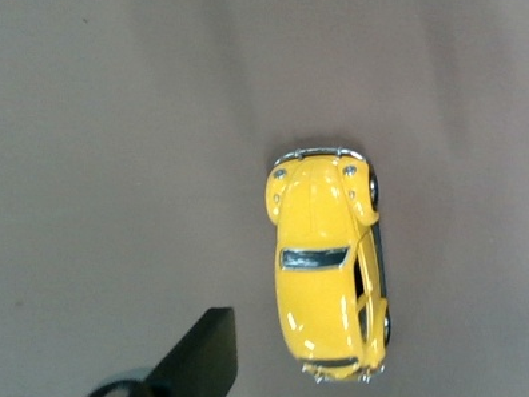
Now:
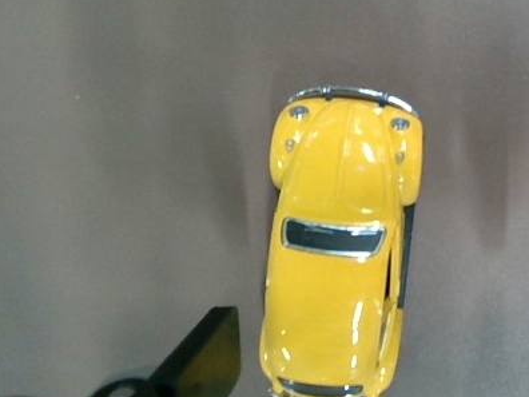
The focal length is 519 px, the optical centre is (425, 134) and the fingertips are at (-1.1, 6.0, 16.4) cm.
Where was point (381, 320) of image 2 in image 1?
[357, 310]
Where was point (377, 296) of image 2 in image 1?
[350, 294]
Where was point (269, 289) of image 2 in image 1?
[280, 299]
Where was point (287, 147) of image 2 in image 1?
[275, 200]
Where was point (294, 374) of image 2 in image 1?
[310, 355]
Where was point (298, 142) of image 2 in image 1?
[281, 195]
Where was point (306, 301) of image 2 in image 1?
[303, 304]
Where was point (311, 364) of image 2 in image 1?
[320, 346]
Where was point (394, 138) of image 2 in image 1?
[346, 181]
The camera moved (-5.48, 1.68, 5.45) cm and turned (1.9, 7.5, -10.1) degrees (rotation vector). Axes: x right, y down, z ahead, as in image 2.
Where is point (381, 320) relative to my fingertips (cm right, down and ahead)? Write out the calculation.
Same point in image 1: (357, 310)
Lens distortion: small
With the camera's turn undone = (357, 310) rotated by (-1.9, -7.5, 10.1) degrees = (252, 314)
Disparity in x = 252 − 381 = -129 px
Pixels from centre = 252 − 425 = -173 px
Depth = (focal length × move right − pixels from centre × move ahead) ÷ disparity = (519 × (-5.48) − (-173) × 5.45) ÷ (-129) = (-2844.12 − (-942.85)) ÷ (-129) = -1901.27 ÷ (-129) = 14.7 cm
Right of the camera = (x − centre x) × depth ÷ focal length = (381 − 425) × 14.7 ÷ 519 = -1.2 cm
Down from the camera = (y − centre y) × depth ÷ focal length = (320 − 134) × 14.7 ÷ 519 = 5.3 cm
From the fingertips = (right, down, depth) − fingertips = (-1.2, 5.3, 14.7) − (-1.1, 6.0, 16.4) = (-0.1, -0.7, -1.7) cm
Would closing now pinch that exact spot? yes
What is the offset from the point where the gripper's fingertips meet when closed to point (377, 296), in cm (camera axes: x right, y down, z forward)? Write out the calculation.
Same point in image 1: (350, 294)
Lens distortion: small
With the camera's turn undone = (350, 294) rotated by (-1.9, -7.5, 10.1) degrees = (248, 296)
Disparity in x = 248 − 377 = -129 px
Pixels from centre = 248 − 425 = -177 px
Depth = (focal length × move right − pixels from centre × move ahead) ÷ disparity = (519 × (-5.48) − (-177) × 5.45) ÷ (-129) = (-2844.12 − (-964.65)) ÷ (-129) = -1879.47 ÷ (-129) = 14.6 cm
Right of the camera = (x − centre x) × depth ÷ focal length = (377 − 425) × 14.6 ÷ 519 = -1.4 cm
Down from the camera = (y − centre y) × depth ÷ focal length = (296 − 134) × 14.6 ÷ 519 = 4.6 cm
From the fingertips = (right, down, depth) − fingertips = (-1.4, 4.6, 14.6) − (-1.1, 6.0, 16.4) = (-0.3, -1.4, -1.8) cm
Would closing now pinch that exact spot? maybe
